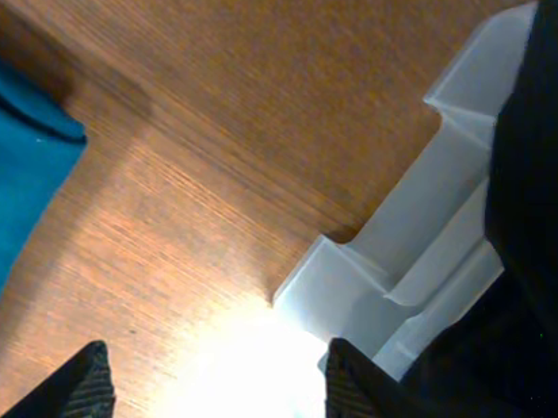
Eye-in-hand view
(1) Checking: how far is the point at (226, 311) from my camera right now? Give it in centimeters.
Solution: 29.9
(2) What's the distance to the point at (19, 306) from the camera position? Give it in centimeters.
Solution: 26.5
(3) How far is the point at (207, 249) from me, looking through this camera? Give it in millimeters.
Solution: 281
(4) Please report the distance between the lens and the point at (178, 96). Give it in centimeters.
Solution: 24.6
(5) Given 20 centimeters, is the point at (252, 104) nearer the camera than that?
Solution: no
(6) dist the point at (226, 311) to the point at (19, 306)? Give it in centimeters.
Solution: 13.6
